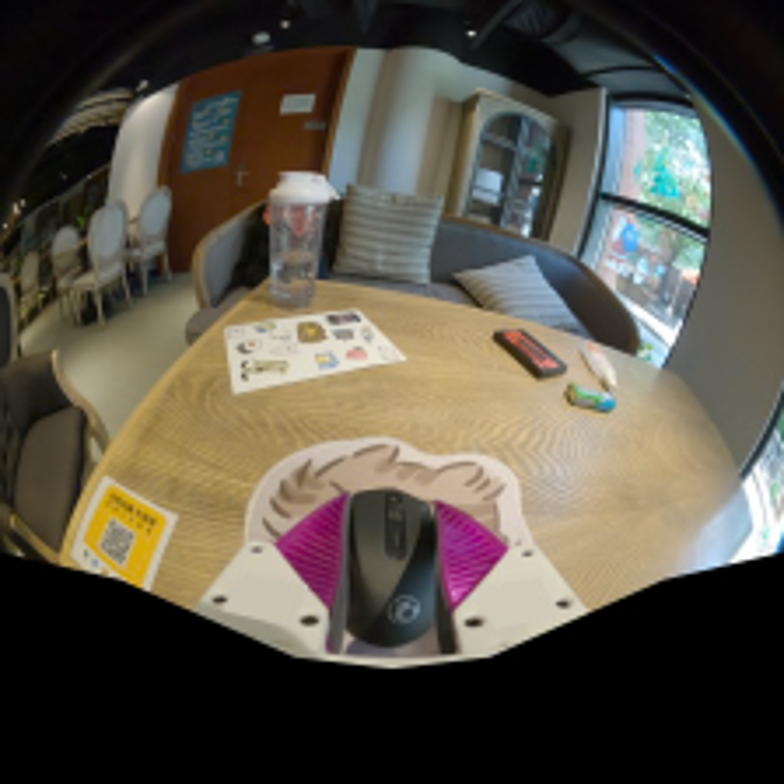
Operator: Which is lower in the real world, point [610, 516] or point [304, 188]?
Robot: Point [610, 516]
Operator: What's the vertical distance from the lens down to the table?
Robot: ~0.214 m
